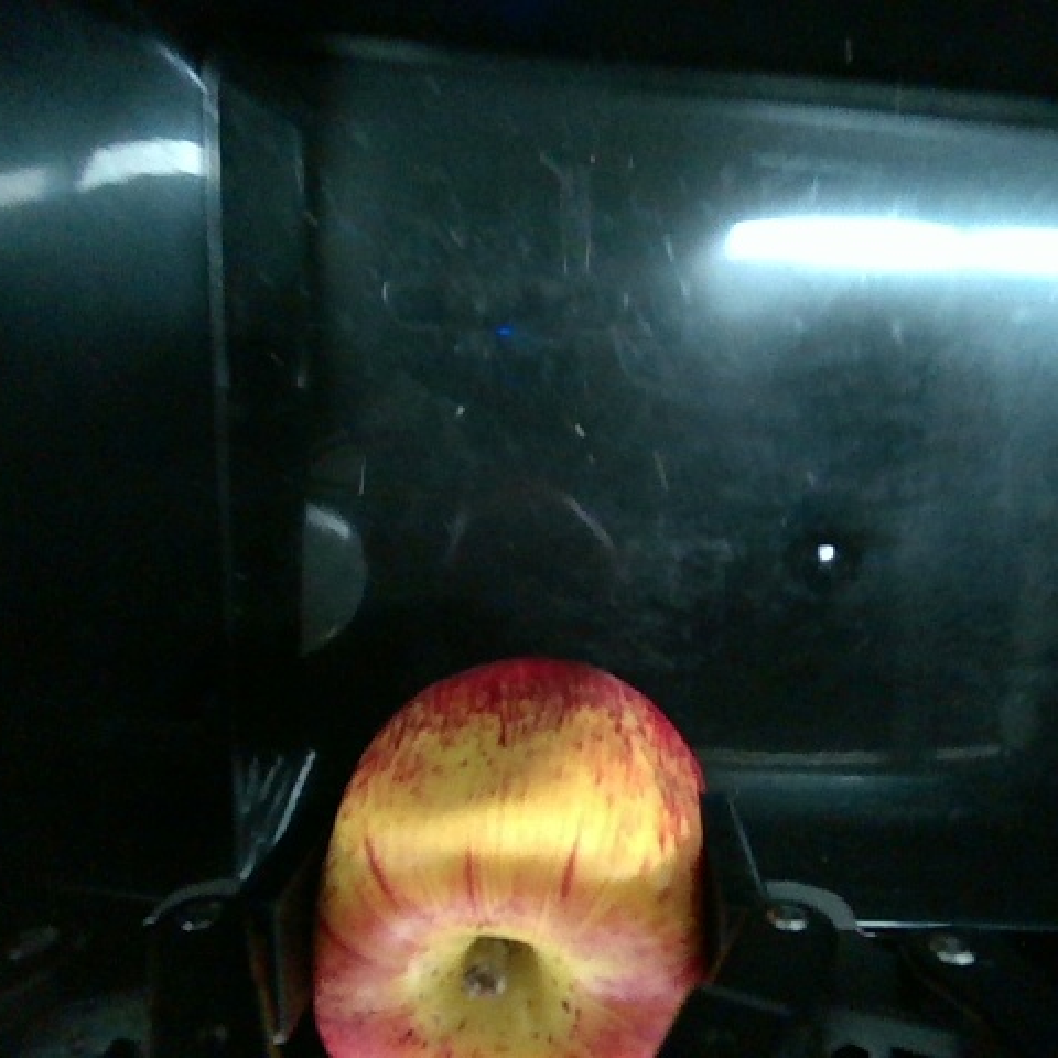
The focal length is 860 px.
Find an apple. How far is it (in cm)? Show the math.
Pixel: (508, 858)
Edges: (327, 858), (702, 858)
Apparent size = 702 − 327 = 375 px
Real size ≈ 5.5 cm
Depth = focal length × real size ÷ apparent size = 860 × 5.5 ÷ 375 = 12.6 cm
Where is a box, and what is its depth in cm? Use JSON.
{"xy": [787, 508], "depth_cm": 21.1}
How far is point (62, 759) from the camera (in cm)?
15.0
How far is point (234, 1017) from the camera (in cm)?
8.6
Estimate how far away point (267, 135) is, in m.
0.181
